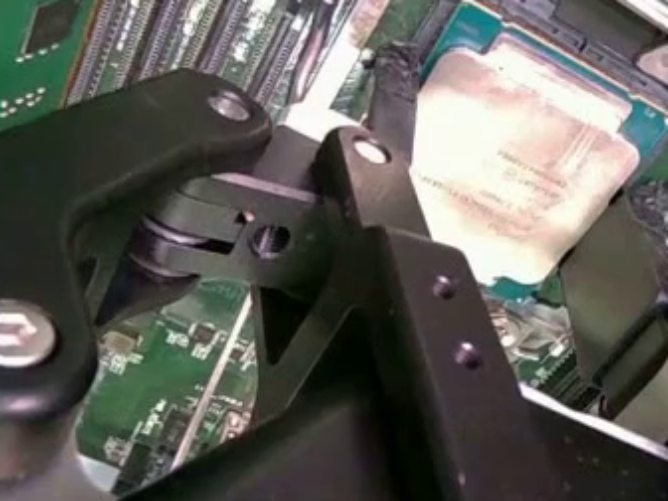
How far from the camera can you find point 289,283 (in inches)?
4.38

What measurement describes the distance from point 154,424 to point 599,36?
0.501ft

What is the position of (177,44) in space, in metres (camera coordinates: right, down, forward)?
(-0.028, -0.038, 0.147)

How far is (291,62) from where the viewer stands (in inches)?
5.77

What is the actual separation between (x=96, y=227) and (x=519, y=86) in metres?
0.079

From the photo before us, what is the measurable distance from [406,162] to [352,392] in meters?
0.043

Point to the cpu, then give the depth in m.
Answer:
(517, 140), 0.139 m

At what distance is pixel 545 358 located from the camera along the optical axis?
0.181 meters

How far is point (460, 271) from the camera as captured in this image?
0.285 ft

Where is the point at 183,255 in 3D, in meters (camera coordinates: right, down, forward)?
(-0.019, 0.001, 0.105)

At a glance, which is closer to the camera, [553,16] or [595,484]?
[595,484]

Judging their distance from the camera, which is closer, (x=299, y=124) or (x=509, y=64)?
(x=509, y=64)

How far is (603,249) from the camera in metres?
0.140

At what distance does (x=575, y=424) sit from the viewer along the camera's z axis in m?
0.086

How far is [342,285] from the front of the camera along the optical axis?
9.4 cm

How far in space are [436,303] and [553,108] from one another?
0.224ft

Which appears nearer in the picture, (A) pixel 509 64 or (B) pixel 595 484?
(B) pixel 595 484

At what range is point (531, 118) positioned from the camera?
136 millimetres
